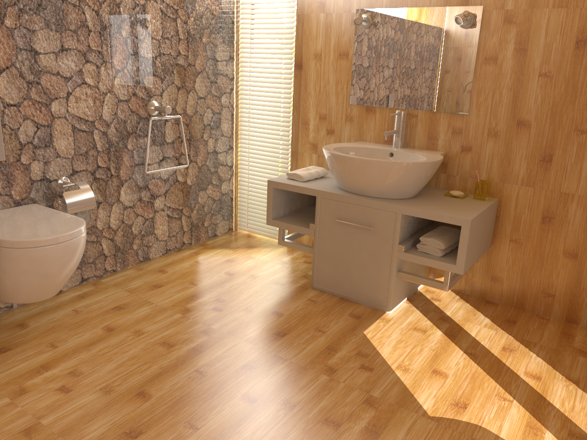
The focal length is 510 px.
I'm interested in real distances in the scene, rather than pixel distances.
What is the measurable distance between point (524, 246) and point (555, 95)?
76 centimetres

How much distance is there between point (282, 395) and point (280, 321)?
22.7 inches

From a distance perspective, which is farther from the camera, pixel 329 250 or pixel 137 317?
pixel 329 250

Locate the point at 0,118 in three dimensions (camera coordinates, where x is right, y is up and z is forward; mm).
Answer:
(-1281, 443, 2225)

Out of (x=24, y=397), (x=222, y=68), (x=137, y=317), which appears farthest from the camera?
(x=222, y=68)

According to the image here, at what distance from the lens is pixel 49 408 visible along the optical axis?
1.79 metres

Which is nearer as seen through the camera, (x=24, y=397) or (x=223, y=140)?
(x=24, y=397)

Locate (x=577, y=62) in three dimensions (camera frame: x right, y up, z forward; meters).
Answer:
(1.30, 0.72, 2.32)

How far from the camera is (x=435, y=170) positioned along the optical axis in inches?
100

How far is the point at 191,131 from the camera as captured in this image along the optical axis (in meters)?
3.18

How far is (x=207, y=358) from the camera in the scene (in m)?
2.14

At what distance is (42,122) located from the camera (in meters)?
2.38

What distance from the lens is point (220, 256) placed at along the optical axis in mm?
3261

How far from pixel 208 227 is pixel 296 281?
2.87 feet

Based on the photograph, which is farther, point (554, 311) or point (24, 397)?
point (554, 311)

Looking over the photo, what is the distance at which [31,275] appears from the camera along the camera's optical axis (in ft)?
6.62

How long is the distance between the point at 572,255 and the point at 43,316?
8.47 feet

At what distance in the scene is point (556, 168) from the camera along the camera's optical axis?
2.46 m

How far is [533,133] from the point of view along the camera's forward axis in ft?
8.15

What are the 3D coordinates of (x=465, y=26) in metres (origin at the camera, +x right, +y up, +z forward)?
(0.86, 0.97, 2.54)

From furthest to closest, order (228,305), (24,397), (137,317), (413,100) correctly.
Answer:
1. (413,100)
2. (228,305)
3. (137,317)
4. (24,397)

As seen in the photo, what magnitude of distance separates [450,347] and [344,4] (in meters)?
1.95

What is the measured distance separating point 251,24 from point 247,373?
239 centimetres
